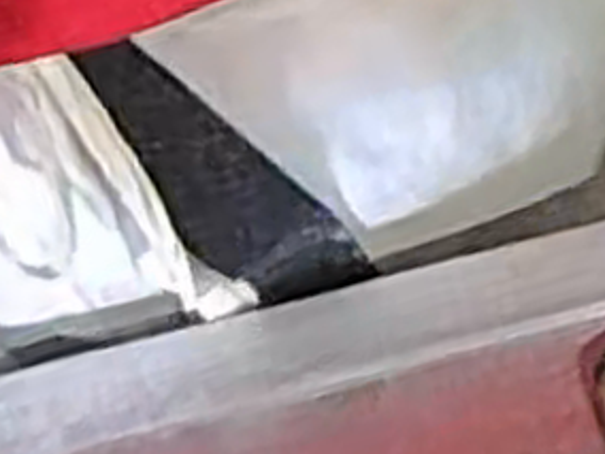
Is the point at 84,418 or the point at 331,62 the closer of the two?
the point at 331,62

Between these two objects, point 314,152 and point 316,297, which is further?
point 316,297

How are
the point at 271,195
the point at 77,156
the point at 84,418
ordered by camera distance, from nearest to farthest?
1. the point at 77,156
2. the point at 271,195
3. the point at 84,418

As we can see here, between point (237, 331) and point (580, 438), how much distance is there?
107 mm

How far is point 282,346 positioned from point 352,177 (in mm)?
59

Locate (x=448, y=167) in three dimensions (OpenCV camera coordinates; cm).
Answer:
(4.4, -1.8, 48.5)

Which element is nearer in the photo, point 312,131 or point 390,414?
point 312,131

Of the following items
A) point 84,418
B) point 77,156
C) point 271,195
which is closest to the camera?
point 77,156

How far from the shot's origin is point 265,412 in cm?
47.7

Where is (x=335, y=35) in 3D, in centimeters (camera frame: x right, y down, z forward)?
(0.8, -4.9, 41.2)

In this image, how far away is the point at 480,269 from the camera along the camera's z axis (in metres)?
0.486

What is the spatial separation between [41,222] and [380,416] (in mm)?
114

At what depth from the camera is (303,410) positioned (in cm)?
47.7

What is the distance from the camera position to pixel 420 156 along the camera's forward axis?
47.0 cm

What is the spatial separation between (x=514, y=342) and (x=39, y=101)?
16.6 centimetres

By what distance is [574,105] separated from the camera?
500 mm

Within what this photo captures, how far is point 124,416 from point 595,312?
14.1cm

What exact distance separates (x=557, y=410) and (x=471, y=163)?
8.1 cm

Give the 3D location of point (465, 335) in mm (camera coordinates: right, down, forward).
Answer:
(49, 32, 481)

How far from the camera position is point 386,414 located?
475 mm

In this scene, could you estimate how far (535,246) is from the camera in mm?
483

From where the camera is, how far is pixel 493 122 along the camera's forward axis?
47.7cm

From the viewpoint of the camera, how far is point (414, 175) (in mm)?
479
